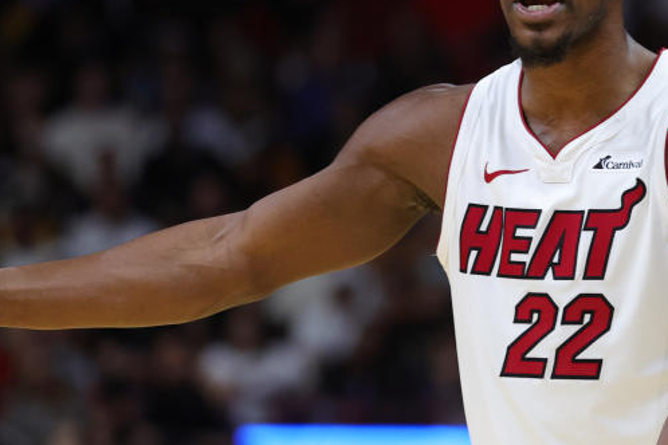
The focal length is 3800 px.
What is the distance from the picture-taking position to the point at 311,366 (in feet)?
78.0

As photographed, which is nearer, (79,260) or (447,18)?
(79,260)

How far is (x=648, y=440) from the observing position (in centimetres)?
884

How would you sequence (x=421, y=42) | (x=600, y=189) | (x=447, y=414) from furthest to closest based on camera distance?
(x=421, y=42)
(x=447, y=414)
(x=600, y=189)

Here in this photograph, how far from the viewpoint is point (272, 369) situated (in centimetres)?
2374

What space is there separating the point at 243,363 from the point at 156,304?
13653mm

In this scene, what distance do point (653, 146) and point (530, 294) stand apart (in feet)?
1.51

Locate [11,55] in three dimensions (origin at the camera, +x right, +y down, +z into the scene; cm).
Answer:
(-228, -118, 2692)

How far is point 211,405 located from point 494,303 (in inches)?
532

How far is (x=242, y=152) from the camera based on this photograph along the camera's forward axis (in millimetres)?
26041

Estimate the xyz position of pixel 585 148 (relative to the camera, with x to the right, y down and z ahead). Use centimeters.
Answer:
(61, -18, 923)

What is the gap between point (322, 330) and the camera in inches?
963

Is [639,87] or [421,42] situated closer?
[639,87]

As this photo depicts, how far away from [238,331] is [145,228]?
1.21m

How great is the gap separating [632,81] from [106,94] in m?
17.2

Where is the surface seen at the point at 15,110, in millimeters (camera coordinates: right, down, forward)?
(-2171, -763, 25936)

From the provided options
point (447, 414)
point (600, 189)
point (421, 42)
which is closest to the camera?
point (600, 189)

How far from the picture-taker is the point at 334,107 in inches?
1044

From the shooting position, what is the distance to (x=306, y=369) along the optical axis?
23.8 m

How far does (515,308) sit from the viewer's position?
9.14 meters

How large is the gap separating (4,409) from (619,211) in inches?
540

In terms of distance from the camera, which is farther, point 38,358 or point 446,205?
point 38,358

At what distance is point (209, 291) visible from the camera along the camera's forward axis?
33.5 feet
